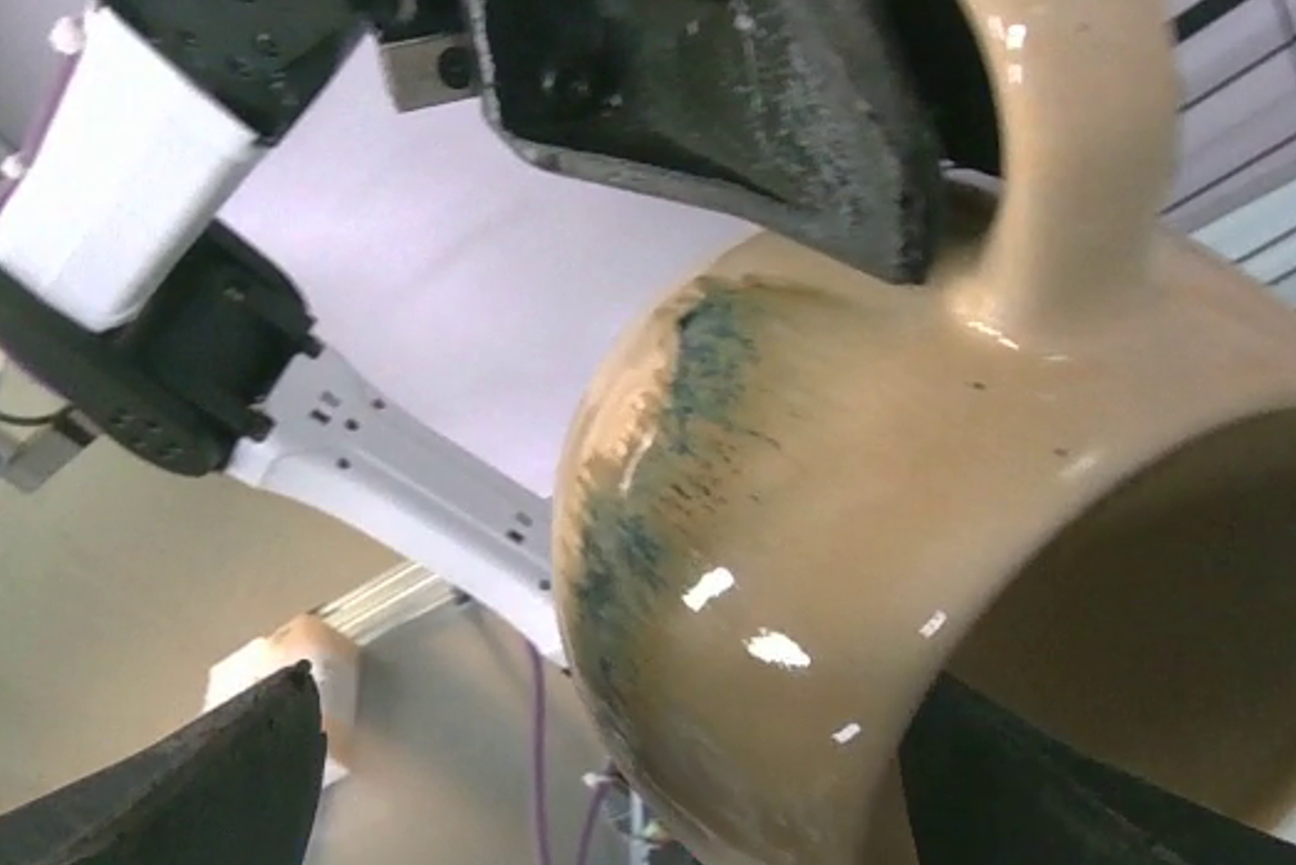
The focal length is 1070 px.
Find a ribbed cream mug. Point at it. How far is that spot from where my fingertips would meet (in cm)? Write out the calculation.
Where the fingertips would meet: at (609, 682), depth ≈ 14.9 cm
Ribbed cream mug: at (1039, 474), depth ≈ 9.3 cm
Ahead = object depth - fingertip depth = 9.3 - 14.9 = -5.6 cm
Right of the fingertips ≈ 3.8 cm
Down from the fingertips ≈ -2.4 cm
Straight-line distance = sqrt(ahead^2 + right^2 + down^2) = sqrt((-5.6)^2 + 3.8^2 + (-2.4)^2) = 7.2 cm
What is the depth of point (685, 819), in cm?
12.8
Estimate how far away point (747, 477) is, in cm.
10.8
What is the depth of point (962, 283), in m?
0.100
